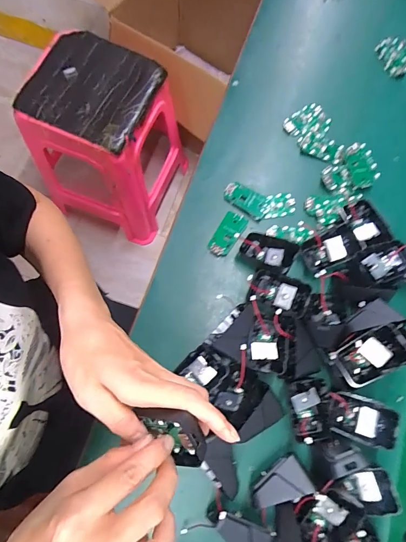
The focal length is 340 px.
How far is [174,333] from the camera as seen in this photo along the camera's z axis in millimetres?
416

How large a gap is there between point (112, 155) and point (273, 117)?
0.433 m

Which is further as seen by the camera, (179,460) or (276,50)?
(276,50)

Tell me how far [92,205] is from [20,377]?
0.870 meters

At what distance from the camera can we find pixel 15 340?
0.281 meters

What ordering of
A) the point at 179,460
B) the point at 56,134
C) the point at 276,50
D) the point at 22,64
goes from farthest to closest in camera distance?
1. the point at 22,64
2. the point at 56,134
3. the point at 276,50
4. the point at 179,460

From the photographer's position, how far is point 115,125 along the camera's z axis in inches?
30.46

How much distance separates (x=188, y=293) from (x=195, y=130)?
2.752ft

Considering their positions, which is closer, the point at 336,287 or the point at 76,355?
the point at 76,355

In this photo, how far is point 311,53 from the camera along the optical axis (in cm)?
54.3

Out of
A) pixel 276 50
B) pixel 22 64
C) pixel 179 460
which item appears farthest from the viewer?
pixel 22 64

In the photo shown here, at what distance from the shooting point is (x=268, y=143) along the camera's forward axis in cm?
49.1

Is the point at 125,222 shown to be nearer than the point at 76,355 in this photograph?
No

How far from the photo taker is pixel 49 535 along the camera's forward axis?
0.620ft

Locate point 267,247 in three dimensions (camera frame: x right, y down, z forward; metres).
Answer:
(0.083, -0.030, 0.437)

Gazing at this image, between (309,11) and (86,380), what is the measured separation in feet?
2.143

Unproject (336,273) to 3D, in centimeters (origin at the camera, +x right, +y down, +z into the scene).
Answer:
(16.8, 0.3, 42.3)

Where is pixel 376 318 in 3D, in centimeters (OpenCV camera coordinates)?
(19.0, 5.2, 36.8)

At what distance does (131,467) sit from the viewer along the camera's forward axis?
216 millimetres

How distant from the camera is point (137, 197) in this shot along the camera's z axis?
99.9cm

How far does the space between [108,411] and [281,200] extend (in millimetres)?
346

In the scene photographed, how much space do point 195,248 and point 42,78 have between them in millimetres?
642

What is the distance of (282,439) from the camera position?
391mm
